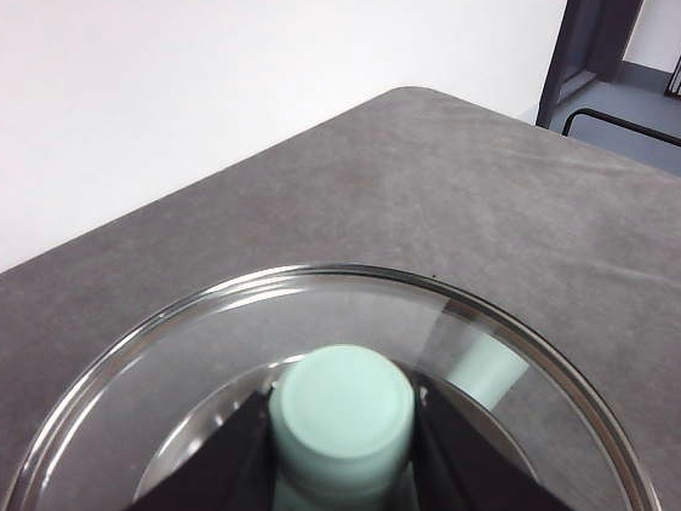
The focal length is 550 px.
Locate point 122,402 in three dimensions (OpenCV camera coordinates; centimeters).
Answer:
(-6.5, 4.4, 16.5)

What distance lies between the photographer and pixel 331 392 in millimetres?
111

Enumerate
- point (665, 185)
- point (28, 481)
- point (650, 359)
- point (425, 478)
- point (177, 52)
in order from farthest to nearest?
1. point (665, 185)
2. point (177, 52)
3. point (650, 359)
4. point (28, 481)
5. point (425, 478)

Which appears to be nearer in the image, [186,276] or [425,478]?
[425,478]

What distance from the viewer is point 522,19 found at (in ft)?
3.666

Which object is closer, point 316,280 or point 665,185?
point 316,280

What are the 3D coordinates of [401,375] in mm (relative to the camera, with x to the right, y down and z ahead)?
(13, 26, 116)

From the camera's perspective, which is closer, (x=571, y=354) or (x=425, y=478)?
(x=425, y=478)

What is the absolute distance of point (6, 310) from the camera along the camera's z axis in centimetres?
45.9

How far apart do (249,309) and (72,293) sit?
0.349 m

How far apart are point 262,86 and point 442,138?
25.1 cm

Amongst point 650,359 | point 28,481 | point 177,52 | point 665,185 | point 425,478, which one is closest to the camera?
point 425,478

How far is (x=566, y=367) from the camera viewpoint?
16.8 cm

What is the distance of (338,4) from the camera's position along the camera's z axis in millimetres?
684

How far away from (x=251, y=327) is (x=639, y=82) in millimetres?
3542

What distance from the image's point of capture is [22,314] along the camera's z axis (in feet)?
1.497

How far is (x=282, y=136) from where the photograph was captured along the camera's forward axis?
71.1 centimetres

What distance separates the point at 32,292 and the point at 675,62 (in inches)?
134.30

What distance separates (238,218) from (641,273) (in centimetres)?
40.8

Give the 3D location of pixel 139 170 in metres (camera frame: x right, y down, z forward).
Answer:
(-0.204, -0.087, 0.566)

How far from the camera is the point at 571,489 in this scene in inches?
13.90

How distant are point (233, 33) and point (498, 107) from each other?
2.624 feet

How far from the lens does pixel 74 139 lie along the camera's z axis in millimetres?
498
